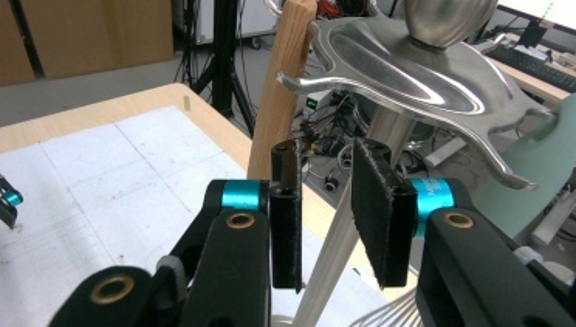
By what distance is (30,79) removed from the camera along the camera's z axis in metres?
1.786

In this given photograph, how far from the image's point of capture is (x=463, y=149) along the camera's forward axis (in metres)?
1.981

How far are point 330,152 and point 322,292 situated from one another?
1517 mm

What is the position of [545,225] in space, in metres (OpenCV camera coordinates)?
(1.155, 0.277, 1.486)

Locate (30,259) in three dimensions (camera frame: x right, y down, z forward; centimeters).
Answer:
(-33.8, 12.6, 44.6)

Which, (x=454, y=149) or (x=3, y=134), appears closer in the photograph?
(x=3, y=134)

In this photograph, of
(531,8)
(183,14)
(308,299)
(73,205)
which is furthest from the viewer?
(183,14)

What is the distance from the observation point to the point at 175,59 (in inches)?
87.83

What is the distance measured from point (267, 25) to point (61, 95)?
60.55 inches

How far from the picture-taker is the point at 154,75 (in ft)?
6.685

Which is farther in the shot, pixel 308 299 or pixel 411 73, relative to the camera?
pixel 308 299

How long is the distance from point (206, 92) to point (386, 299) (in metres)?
1.575

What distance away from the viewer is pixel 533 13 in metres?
1.351

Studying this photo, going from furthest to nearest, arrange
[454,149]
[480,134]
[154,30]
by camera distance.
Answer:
[154,30]
[454,149]
[480,134]

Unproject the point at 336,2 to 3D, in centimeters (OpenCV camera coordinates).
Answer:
(46.0, -151.9, 311.3)

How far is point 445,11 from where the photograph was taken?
0.113 meters

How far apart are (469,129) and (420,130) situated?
125.5cm

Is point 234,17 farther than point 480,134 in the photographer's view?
Yes

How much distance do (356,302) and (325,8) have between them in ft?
9.178

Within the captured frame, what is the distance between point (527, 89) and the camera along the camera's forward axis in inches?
48.90

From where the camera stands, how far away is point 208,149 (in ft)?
2.177

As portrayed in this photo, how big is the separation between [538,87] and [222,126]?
1.191 metres

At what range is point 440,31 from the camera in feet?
0.386
